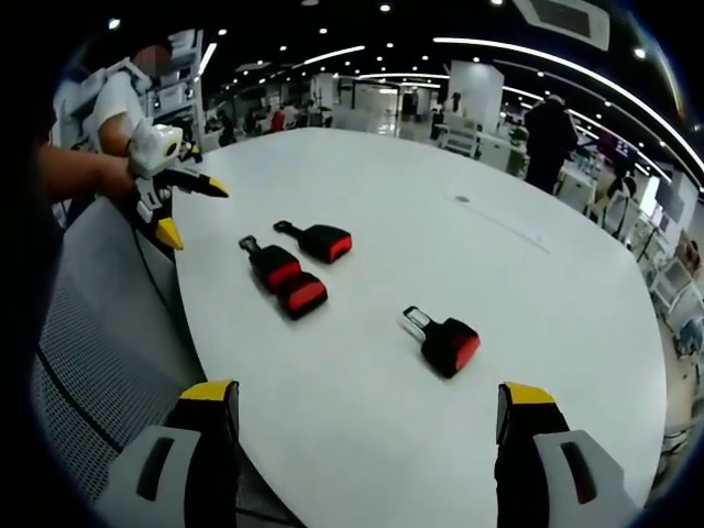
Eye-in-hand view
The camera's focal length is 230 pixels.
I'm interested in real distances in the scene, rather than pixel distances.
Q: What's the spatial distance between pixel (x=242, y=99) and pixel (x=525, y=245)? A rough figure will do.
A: 632 centimeters
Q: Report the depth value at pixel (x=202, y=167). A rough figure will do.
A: 85 centimeters
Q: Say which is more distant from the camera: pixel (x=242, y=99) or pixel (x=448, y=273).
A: pixel (x=242, y=99)
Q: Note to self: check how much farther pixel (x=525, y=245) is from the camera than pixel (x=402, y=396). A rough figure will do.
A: 21 centimeters
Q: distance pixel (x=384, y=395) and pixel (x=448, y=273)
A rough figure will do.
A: 21 centimeters
